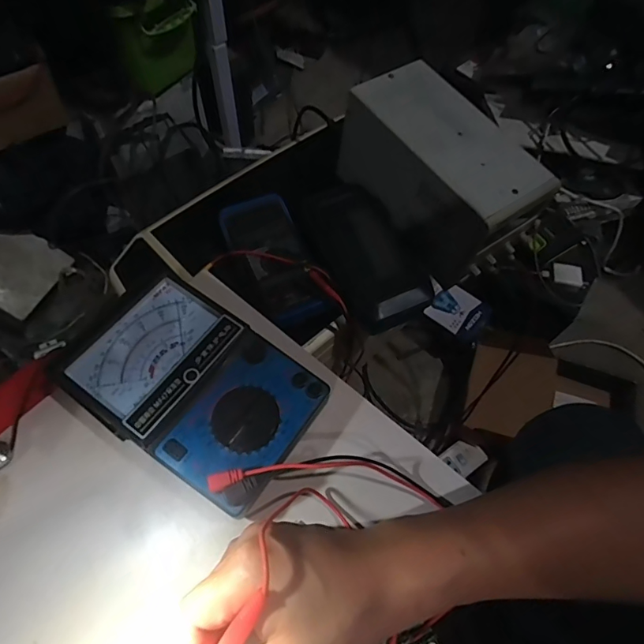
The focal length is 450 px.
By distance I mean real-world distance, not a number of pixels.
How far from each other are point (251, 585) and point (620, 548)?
0.201 metres

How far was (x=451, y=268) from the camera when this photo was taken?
0.579 metres

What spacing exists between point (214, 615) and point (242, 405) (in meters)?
0.128

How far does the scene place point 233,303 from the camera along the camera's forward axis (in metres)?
0.396

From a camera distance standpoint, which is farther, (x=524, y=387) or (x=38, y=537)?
(x=524, y=387)

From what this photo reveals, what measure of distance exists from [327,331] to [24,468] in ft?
1.154

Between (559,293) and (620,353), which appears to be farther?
(620,353)

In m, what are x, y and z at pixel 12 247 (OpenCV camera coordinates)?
(-0.546, -0.132, 0.785)

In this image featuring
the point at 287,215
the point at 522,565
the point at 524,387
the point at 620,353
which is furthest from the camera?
the point at 620,353

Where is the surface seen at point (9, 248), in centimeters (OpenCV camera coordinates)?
(-55.0, -13.0, 78.2)

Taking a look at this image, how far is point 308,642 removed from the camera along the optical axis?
20.3 centimetres

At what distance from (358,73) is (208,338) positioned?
52.08 inches

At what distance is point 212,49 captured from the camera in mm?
905

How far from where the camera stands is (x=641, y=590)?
24.6cm

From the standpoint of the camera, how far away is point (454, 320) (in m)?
0.830

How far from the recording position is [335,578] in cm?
21.6

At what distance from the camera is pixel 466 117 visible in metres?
0.562

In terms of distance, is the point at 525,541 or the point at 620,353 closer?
the point at 525,541

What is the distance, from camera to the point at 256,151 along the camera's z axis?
1.004 m

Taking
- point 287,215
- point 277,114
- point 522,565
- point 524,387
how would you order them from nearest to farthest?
point 522,565
point 287,215
point 524,387
point 277,114

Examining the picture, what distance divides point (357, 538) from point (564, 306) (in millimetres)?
700

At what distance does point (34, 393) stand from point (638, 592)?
440mm

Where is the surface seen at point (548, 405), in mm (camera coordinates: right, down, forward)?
(395, 145, 775)
